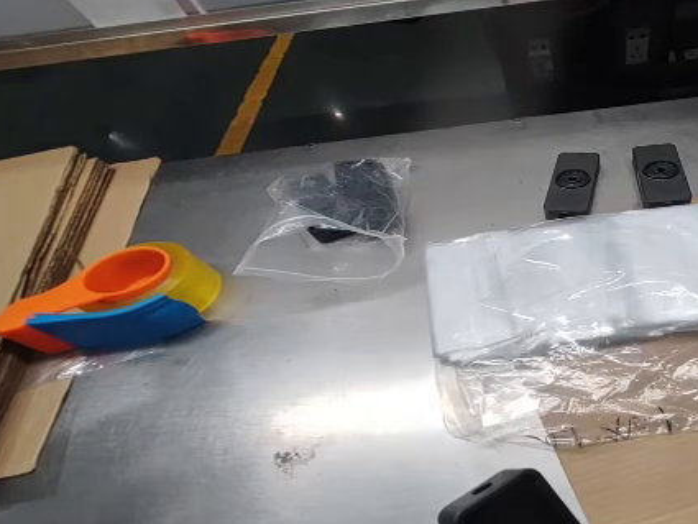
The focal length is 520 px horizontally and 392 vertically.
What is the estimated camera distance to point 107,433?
0.53 m

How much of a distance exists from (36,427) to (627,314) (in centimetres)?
53.0

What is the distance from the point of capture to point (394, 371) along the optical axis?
18.07 inches

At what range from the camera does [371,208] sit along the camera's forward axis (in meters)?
0.54

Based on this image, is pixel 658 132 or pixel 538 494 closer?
pixel 538 494

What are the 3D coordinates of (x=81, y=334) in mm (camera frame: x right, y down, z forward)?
(-226, 93, 588)

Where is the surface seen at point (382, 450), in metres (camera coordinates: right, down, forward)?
(0.022, 0.192, 0.404)

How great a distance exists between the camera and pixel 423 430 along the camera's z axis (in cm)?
40.3

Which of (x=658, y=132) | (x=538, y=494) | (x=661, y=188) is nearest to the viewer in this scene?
(x=538, y=494)

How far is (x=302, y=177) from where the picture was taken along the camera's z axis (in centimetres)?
67.0

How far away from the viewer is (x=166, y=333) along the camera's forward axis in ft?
1.90

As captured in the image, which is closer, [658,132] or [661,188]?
[661,188]

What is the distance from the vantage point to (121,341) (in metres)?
0.59

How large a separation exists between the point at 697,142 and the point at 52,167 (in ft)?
2.56

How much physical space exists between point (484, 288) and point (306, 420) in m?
0.21

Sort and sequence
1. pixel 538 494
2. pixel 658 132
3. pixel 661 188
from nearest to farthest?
pixel 538 494 < pixel 661 188 < pixel 658 132

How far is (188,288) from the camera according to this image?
58.4cm

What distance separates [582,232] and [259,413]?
1.149 feet

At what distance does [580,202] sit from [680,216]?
10.4 cm

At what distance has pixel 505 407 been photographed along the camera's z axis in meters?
0.38

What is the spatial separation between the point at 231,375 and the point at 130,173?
1.479 ft

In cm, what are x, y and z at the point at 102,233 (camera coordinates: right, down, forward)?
(-26.6, -3.7, 77.2)

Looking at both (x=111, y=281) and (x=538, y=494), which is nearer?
(x=538, y=494)
